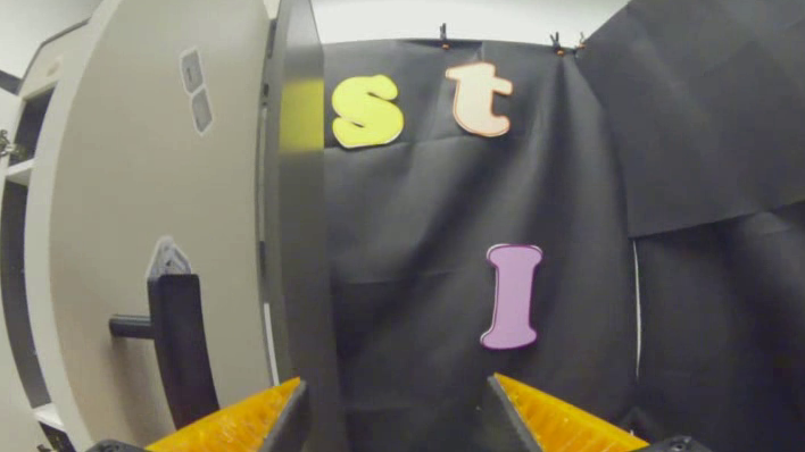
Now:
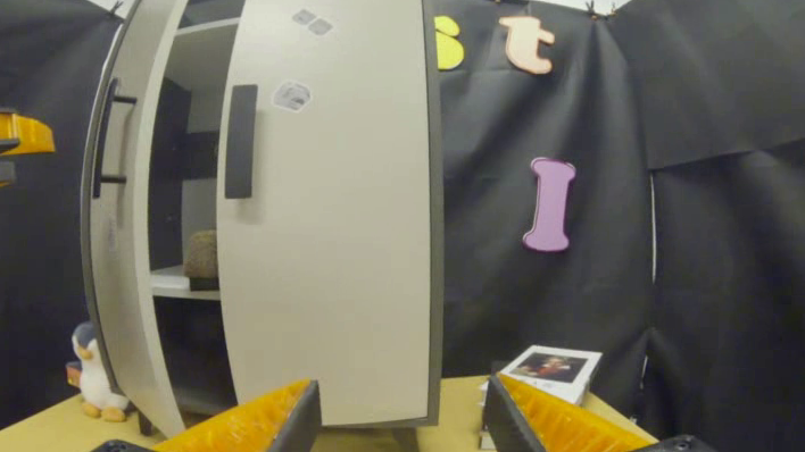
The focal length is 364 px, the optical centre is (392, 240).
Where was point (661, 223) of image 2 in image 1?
[647, 300]
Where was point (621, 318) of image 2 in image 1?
[601, 407]
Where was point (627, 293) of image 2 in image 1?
[607, 381]
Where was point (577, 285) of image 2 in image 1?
[547, 381]
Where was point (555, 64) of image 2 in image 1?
[514, 121]
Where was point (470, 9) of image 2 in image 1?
[410, 62]
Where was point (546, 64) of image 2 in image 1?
[502, 122]
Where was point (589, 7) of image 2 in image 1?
[554, 41]
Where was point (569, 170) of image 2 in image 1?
[534, 254]
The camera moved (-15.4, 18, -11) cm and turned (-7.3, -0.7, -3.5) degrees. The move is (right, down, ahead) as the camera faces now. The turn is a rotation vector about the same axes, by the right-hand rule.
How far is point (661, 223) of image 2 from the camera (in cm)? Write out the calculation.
In image 1: (647, 300)
Lens distortion: too large to triangulate
Depth ~ 88.7 cm
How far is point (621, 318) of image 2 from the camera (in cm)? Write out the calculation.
In image 1: (601, 407)
Lens distortion: too large to triangulate
Depth ~ 95.3 cm
